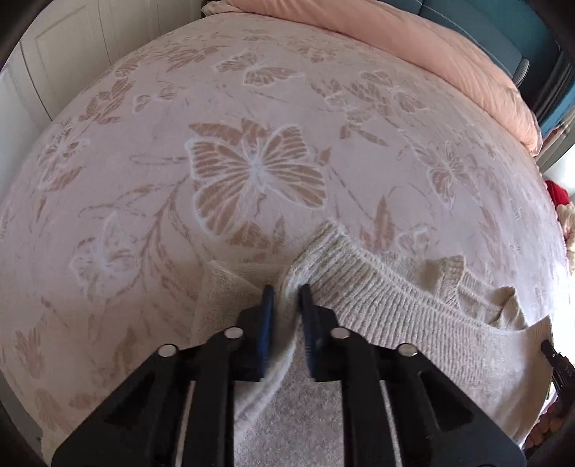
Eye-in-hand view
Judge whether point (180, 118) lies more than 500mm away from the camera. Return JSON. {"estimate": false}
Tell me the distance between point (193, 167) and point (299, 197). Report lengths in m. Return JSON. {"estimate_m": 0.09}
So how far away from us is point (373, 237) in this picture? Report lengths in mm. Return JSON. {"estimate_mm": 176}
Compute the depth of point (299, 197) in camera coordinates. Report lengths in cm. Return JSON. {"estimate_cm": 18}
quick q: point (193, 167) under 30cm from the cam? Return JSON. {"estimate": true}
